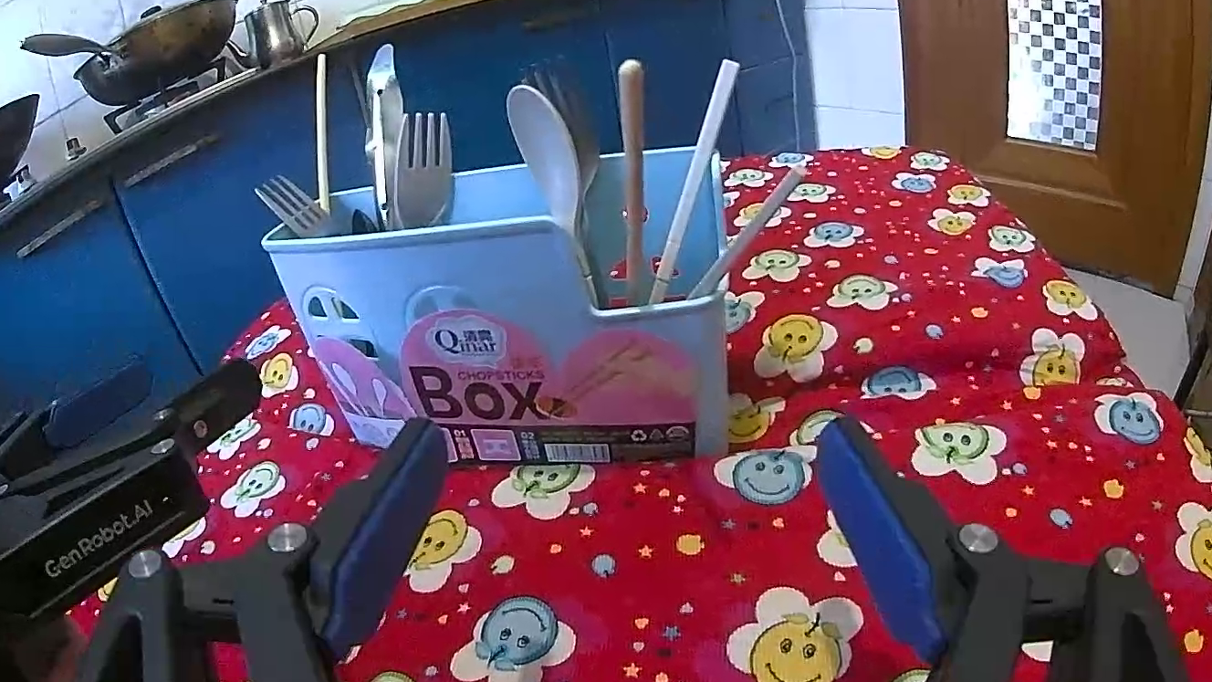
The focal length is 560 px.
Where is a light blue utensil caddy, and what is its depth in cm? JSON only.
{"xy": [503, 261], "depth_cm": 18.0}
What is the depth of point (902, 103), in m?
1.365
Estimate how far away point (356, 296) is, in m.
0.200
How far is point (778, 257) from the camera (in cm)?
33.1
